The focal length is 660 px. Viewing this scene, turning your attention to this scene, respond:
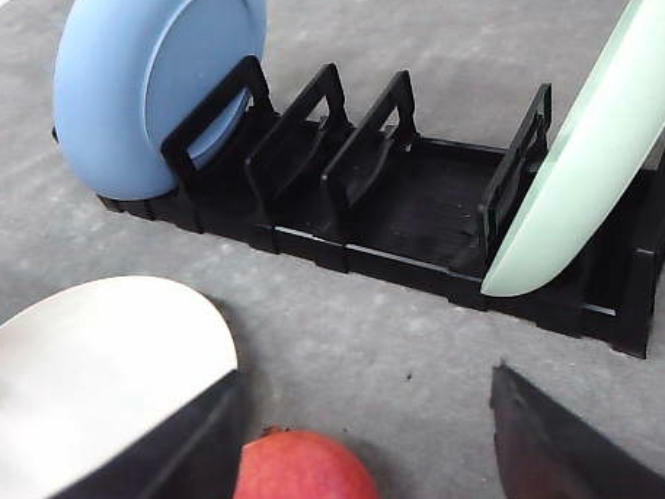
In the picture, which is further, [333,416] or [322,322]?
[322,322]

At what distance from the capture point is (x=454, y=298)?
37.1 centimetres

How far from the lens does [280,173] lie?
0.452 m

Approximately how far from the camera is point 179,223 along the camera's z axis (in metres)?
0.482

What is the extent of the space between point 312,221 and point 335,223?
0.043 m

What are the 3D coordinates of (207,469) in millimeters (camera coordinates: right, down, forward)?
(-19, 33, 101)

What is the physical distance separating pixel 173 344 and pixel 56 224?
19.0 cm

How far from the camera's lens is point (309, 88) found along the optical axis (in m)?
0.422

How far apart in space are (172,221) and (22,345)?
0.414 ft

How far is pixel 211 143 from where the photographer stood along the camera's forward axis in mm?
469

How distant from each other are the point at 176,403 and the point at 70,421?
0.219ft

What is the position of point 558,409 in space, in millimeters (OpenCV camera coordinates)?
(37, 26, 106)

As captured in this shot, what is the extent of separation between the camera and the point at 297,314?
403 mm

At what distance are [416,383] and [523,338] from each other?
6.2 cm

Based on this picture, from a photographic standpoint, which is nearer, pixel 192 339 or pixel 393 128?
pixel 192 339

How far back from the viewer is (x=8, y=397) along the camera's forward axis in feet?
1.380

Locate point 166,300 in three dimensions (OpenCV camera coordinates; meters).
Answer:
(-0.103, 0.031, 0.416)

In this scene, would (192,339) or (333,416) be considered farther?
(192,339)

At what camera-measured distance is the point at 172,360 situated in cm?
40.4

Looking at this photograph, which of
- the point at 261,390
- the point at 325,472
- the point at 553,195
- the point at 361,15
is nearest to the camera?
the point at 553,195

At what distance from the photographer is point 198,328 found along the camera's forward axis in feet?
1.303

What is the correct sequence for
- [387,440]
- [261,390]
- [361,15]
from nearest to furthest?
1. [387,440]
2. [261,390]
3. [361,15]
